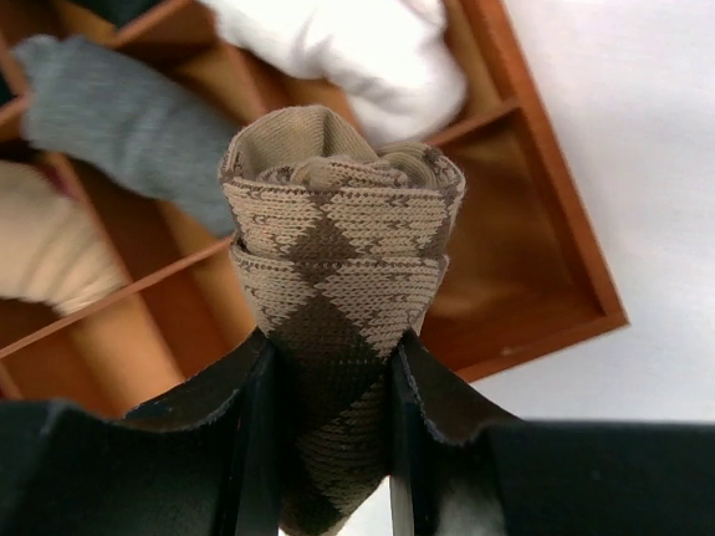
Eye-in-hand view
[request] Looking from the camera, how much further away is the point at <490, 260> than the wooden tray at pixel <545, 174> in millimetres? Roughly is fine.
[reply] 46 millimeters.
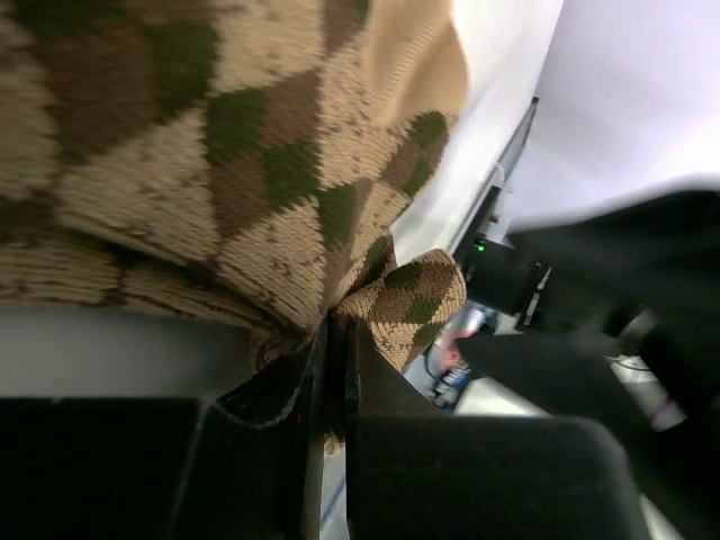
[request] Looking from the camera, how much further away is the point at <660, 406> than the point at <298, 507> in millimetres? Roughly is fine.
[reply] 115 millimeters.
